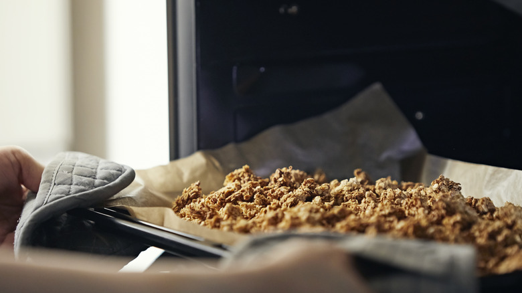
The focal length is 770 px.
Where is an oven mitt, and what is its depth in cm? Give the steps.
Pixel: (67, 196)
Edges: (21, 257), (112, 162)
Apparent size = √((112 - 21)² + (257 - 162)²) = 132 px
Real size ≈ 16.0 cm
Depth = focal length × real size / apparent size = 770 × 16.0 / 132 = 93.3 cm
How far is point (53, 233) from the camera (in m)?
0.921
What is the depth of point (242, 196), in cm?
95.7
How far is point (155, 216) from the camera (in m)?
0.915
